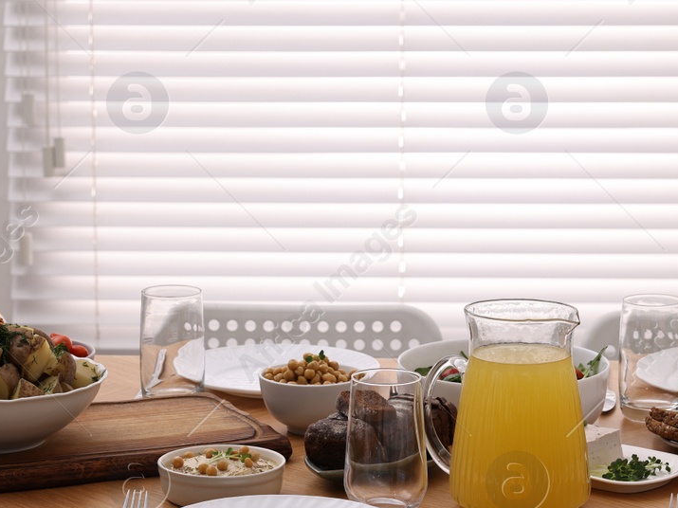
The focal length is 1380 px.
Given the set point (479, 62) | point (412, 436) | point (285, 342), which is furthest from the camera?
point (479, 62)

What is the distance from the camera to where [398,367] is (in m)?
1.72

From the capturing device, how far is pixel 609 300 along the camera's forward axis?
299 centimetres

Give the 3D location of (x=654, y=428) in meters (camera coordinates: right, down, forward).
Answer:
(0.35, 0.19, 1.51)

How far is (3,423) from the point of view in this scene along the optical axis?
1.38 metres

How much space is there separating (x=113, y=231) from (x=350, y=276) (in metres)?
0.52

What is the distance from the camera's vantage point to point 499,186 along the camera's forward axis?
298cm

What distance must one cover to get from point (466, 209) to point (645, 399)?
137 cm

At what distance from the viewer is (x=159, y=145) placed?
2.97 m

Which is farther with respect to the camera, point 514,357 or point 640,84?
point 640,84

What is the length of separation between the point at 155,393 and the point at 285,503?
44 centimetres

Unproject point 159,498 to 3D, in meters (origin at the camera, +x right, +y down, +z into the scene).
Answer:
(-0.18, 0.24, 1.36)

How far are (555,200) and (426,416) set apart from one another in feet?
5.33

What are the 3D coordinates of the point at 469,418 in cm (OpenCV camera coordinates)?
(13, 16, 132)

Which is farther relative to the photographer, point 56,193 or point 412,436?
point 56,193

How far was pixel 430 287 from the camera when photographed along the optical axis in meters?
3.00

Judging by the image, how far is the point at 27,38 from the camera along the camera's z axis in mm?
2933

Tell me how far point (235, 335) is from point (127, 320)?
2.94 ft

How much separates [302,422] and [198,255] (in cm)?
148

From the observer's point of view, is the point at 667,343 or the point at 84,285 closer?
the point at 667,343

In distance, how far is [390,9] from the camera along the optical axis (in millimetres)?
2929

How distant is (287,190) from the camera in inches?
117

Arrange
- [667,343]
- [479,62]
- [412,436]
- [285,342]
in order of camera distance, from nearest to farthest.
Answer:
[412,436], [667,343], [285,342], [479,62]
